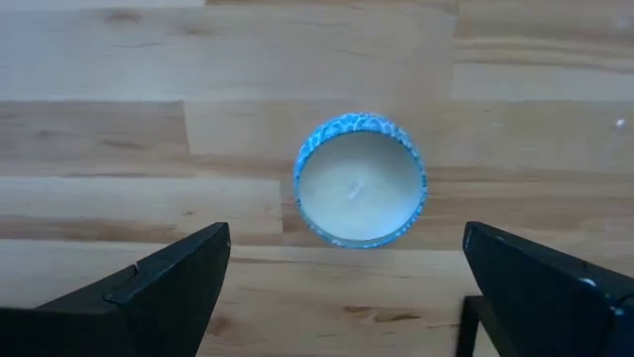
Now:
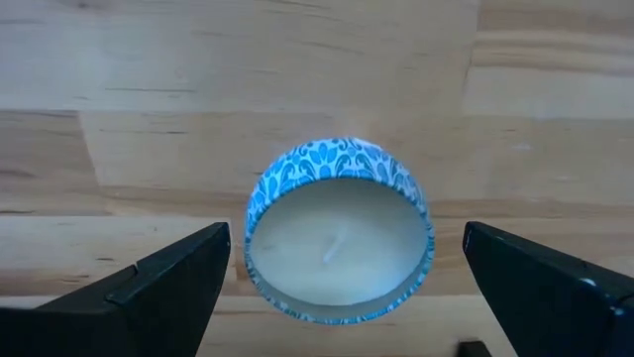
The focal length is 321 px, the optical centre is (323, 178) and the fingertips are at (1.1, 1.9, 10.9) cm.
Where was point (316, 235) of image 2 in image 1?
[343, 181]
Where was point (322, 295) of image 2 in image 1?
[347, 228]
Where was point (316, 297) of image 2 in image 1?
[343, 229]
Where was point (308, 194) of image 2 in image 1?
[339, 146]
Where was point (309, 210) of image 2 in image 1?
[339, 160]
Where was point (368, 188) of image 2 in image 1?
[379, 141]
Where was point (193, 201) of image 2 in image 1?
[255, 166]
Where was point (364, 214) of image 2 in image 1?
[376, 164]
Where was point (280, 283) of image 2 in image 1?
[317, 218]
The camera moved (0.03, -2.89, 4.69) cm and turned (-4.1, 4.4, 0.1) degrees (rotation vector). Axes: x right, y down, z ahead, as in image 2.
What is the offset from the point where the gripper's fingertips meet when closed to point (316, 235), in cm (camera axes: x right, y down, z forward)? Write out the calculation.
In image 1: (343, 181)
Lens distortion: small
Corrected for the turn = (343, 181) rotated by (4.1, -4.4, -0.1) degrees = (318, 158)
Parallax in y = 158 - 235 = -77 px
Pixels from centre = 158 - 178 = -20 px
Depth = (focal length * move down - pixels from centre * move ahead) / parallax = (321 * (-2.89) - (-20) * 4.69) / (-77) = (-927.69 - (-93.8)) / (-77) = -833.89 / (-77) = 10.8 cm
Right of the camera = (x - centre x) * depth / focal length = (316 - 323) * 10.8 / 321 = -0.2 cm
Down from the camera = (y - centre y) * depth / focal length = (235 - 178) * 10.8 / 321 = 1.9 cm
Offset = (right, down, depth) - fingertips = (-0.2, 1.9, 10.8) - (1.1, 1.9, 10.9) = (-1.3, 0.0, -0.1) cm
If I closed now, would that point be between the fingertips? yes
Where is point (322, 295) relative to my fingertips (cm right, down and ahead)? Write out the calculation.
In image 1: (347, 228)
Lens distortion: small
Corrected for the turn = (347, 228) rotated by (4.1, -4.4, -0.1) degrees = (322, 205)
Parallax in y = 205 - 295 = -90 px
Pixels from centre = 205 - 178 = 27 px
Depth = (focal length * move down - pixels from centre * move ahead) / parallax = (321 * (-2.89) - 27 * 4.69) / (-90) = (-927.69 - 126.63) / (-90) = -1054.32 / (-90) = 11.7 cm
Right of the camera = (x - centre x) * depth / focal length = (322 - 323) * 11.7 / 321 = 0.0 cm
Down from the camera = (y - centre y) * depth / focal length = (295 - 178) * 11.7 / 321 = 4.3 cm
Offset = (right, down, depth) - fingertips = (0.0, 4.3, 11.7) - (1.1, 1.9, 10.9) = (-1.1, 2.4, 0.8) cm
If I closed now, would that point be between the fingertips? no
